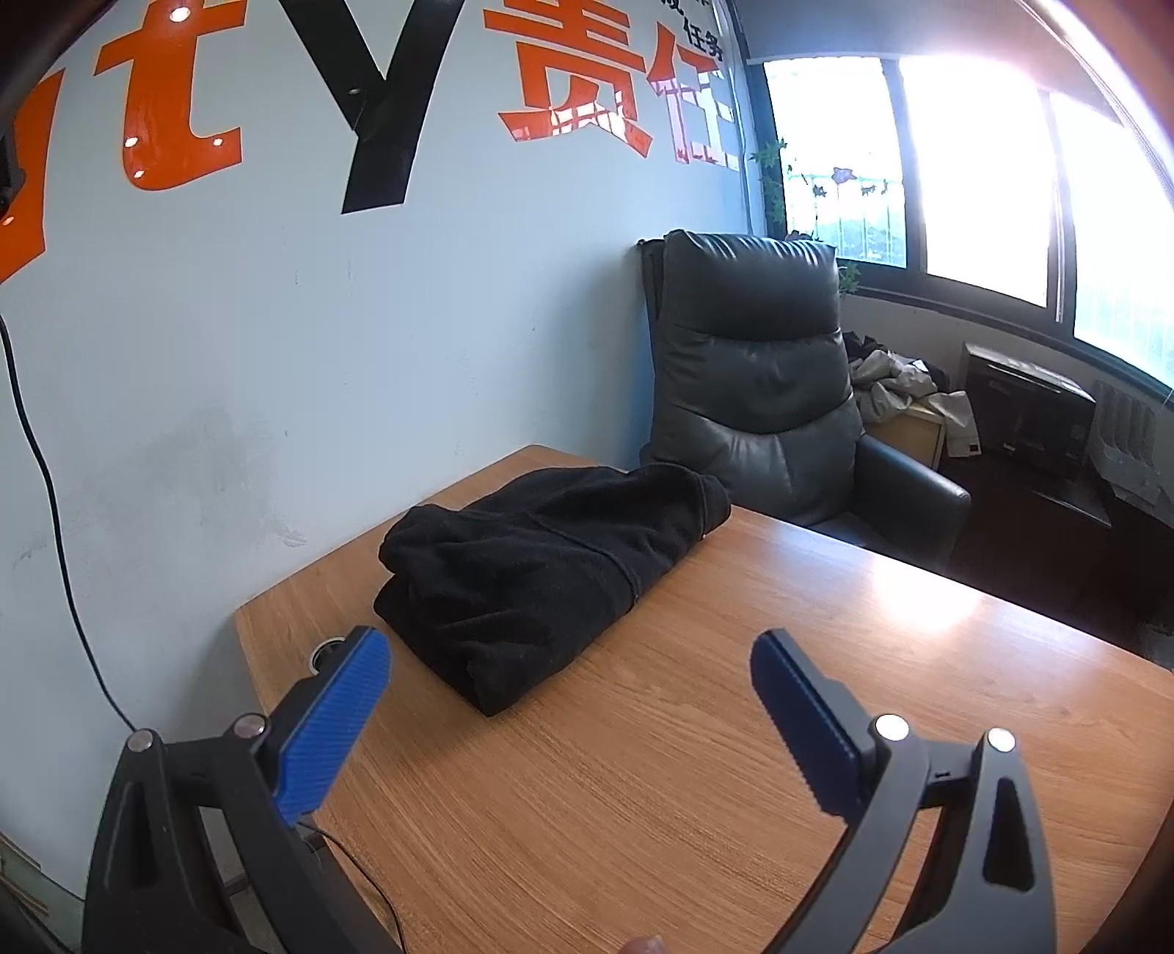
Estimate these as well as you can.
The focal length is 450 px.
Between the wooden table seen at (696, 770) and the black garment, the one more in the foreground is the wooden table.
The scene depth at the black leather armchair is 1.00 metres.
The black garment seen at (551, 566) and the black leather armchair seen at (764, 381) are 0.82 metres apart.
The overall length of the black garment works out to 0.34 metres.
